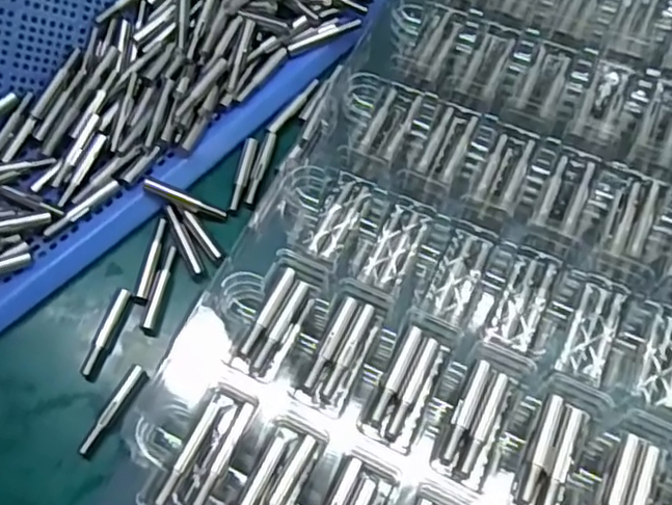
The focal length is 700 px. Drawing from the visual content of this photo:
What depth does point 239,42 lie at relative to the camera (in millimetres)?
374

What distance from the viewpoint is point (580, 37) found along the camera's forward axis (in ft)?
1.249

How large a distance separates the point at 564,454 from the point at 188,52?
26.4 cm

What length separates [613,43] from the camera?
0.377m

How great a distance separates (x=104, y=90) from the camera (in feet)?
1.190

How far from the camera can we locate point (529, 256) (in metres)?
0.322

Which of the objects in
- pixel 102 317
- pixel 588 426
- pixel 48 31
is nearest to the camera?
pixel 588 426

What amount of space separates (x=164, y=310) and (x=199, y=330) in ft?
0.156

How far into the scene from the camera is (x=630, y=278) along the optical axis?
12.53 inches

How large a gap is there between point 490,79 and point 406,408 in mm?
179

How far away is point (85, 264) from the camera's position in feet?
1.111

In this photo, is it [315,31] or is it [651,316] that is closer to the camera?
[651,316]

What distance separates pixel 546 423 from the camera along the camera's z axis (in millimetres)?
282

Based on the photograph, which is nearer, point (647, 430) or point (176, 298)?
point (647, 430)

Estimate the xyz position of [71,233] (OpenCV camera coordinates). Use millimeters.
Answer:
(-131, -9, 337)

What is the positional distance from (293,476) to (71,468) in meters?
0.100

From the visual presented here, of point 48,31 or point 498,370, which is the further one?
point 48,31

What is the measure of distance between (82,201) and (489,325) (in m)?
0.204

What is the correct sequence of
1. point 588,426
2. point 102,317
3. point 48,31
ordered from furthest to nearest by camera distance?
1. point 48,31
2. point 102,317
3. point 588,426

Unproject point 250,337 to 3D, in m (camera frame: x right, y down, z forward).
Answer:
(-0.036, 0.036, 0.294)

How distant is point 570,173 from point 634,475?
0.456 ft

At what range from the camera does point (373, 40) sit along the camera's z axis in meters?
0.370

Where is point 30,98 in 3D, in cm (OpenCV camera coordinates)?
(-16.1, -8.1, 35.8)
